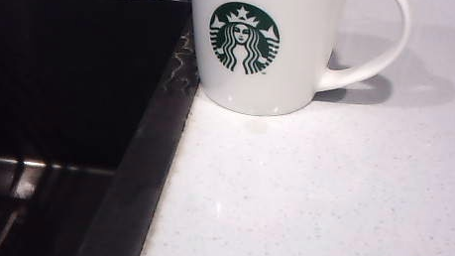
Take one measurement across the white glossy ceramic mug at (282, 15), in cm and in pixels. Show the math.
Real size ~ 11.5 cm
Endpoints: (192, 15), (410, 15)
Size in pixels = 410 - 192 = 218 px
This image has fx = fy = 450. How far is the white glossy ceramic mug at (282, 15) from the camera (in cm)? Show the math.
Distance = focal length * real size / size in pixels = 450 * 11.5 / 218 = 23.7 cm
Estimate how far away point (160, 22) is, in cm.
39.6
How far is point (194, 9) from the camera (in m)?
0.255
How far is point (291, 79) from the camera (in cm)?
25.3
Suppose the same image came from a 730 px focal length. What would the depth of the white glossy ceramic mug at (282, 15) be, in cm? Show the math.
Distance = focal length * real size / size in pixels = 730 * 11.5 / 218 = 38.5 cm
